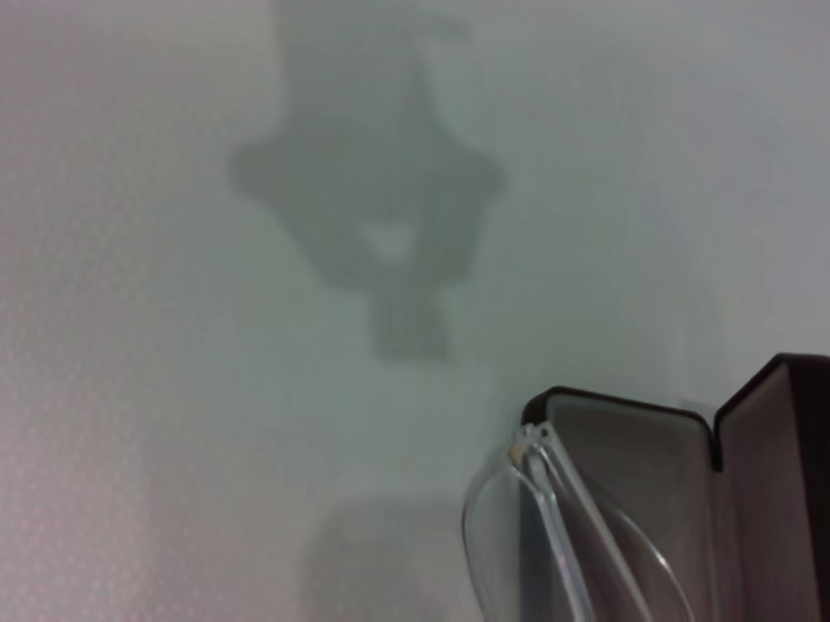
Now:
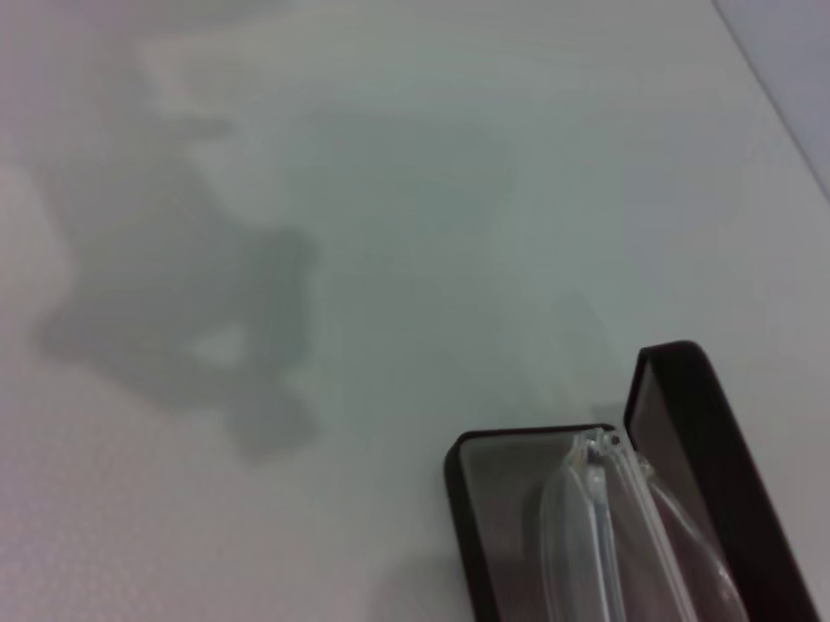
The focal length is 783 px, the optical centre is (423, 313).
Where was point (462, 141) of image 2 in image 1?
[682, 116]
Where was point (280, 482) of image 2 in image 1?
[423, 362]
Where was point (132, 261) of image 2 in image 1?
[356, 106]
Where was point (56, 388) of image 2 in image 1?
[259, 193]
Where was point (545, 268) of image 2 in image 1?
[720, 269]
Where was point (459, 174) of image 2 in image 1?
[670, 146]
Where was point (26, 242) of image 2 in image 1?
[270, 50]
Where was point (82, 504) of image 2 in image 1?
[251, 307]
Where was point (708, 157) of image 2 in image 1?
out of view
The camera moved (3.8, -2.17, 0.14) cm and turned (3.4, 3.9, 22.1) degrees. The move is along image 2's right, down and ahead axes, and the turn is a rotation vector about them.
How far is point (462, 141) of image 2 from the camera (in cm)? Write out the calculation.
Match in image 1: (682, 116)
Lens distortion: small
Corrected for the turn = (682, 116) rotated by (-3.4, -3.9, -22.1) degrees = (541, 97)
Parallax in x = 541 - 462 = 79 px
Pixels from centre = 541 - 423 = 118 px
Depth = (focal length * move right - pixels from centre * move ahead) / parallax = (783 * 3.8 - 118 * 0.14) / 79 = (2975.4 - 16.52) / 79 = 2958.88 / 79 = 37.5 cm
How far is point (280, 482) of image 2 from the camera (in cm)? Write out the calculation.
Match in image 1: (423, 362)
Lens distortion: small
Corrected for the turn = (423, 362) rotated by (-3.4, -3.9, -22.1) degrees = (398, 414)
Parallax in x = 398 - 280 = 118 px
Pixels from centre = 398 - 423 = -25 px
Depth = (focal length * move right - pixels from centre * move ahead) / parallax = (783 * 3.8 - (-25) * 0.14) / 118 = (2975.4 - (-3.5)) / 118 = 2978.9 / 118 = 25.2 cm
